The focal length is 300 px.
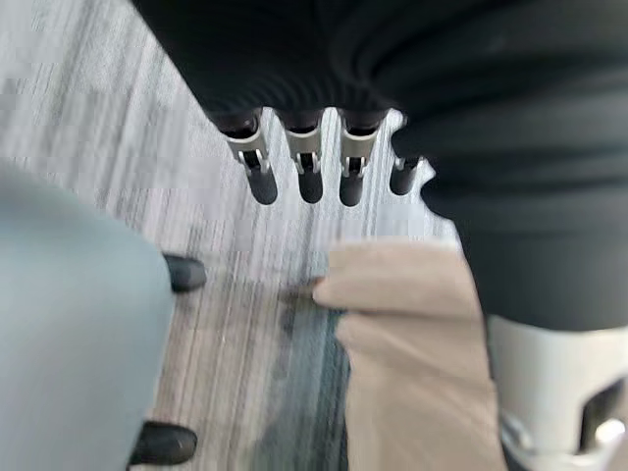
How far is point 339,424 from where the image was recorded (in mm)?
622

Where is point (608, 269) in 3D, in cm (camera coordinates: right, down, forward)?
(5.3, 0.4, 5.4)

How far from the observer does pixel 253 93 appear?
0.087 metres

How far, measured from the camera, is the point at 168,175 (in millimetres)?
522

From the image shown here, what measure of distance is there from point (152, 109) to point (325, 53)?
574 millimetres

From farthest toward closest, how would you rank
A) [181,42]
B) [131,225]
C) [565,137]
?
1. [131,225]
2. [181,42]
3. [565,137]

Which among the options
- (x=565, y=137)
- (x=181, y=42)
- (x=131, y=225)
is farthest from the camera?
(x=131, y=225)

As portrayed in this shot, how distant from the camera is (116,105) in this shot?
1.647ft

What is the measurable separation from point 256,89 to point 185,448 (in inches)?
23.66

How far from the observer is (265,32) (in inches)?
2.57

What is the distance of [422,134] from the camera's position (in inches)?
2.48

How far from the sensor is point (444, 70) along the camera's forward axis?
0.053 m

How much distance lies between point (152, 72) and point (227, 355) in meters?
0.526

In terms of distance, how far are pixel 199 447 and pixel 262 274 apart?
1.065ft

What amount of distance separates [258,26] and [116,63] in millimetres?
616

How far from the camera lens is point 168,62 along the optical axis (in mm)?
533

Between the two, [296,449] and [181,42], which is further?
[296,449]

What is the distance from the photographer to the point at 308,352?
1.995ft

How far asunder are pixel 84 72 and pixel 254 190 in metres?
0.544

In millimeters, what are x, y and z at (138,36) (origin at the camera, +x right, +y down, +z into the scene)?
(-323, -367, 520)

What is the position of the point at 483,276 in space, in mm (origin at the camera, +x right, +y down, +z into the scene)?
(38, 7, 70)

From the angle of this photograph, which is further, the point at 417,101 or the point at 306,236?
the point at 306,236

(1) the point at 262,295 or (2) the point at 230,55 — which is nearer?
(2) the point at 230,55
